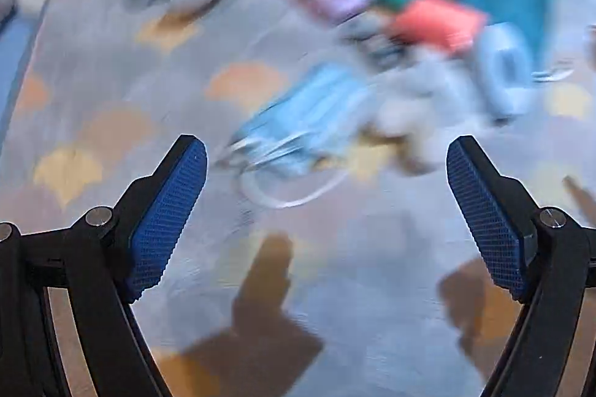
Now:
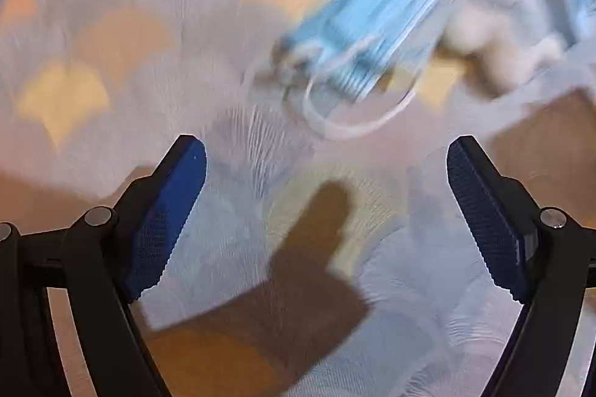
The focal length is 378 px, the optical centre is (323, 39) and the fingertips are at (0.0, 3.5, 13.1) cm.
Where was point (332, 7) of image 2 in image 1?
[278, 103]
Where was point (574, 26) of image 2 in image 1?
[498, 103]
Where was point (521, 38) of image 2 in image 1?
[441, 121]
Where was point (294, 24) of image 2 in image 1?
[248, 118]
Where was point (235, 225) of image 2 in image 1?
[199, 275]
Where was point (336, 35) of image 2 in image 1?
[277, 128]
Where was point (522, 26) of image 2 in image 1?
[441, 110]
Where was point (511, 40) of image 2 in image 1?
[430, 124]
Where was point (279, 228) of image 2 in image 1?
[234, 281]
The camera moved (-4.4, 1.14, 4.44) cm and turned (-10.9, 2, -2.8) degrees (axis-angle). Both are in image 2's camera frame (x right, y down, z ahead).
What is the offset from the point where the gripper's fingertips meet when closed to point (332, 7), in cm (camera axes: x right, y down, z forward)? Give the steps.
Match in image 1: (278, 103)
Lens distortion: small
With the camera's turn undone = (278, 103) rotated by (10.9, -2, 2.8) degrees = (264, 28)
Parallax in x = 264 - 332 = -68 px
Pixels from centre = 264 - 323 = -59 px
Depth = (focal length * move right - pixels from centre * move ahead) / parallax = (378 * (-4.4) - (-59) * 4.44) / (-68) = (-1663.2 - (-261.96)) / (-68) = -1401.24 / (-68) = 20.6 cm
Right of the camera = (x - centre x) * depth / focal length = (332 - 323) * 20.6 / 378 = 0.5 cm
Down from the camera = (y - centre y) * depth / focal length = (7 - 39) * 20.6 / 378 = -1.7 cm
Offset = (right, down, depth) - fingertips = (0.5, -1.7, 20.6) - (0.0, 3.5, 13.1) = (0.5, -5.2, 7.5) cm
Would closing now pinch that exact spot? no
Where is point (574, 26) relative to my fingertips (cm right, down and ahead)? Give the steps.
Match in image 1: (498, 103)
Lens distortion: too large to triangulate
Depth: about 19.4 cm
Right of the camera: about 15.4 cm
Down from the camera: about -0.8 cm
Offset = (right, down, depth) - fingertips = (15.4, -0.8, 19.4) - (0.0, 3.5, 13.1) = (15.4, -4.3, 6.3) cm
Would closing now pinch that exact spot? no
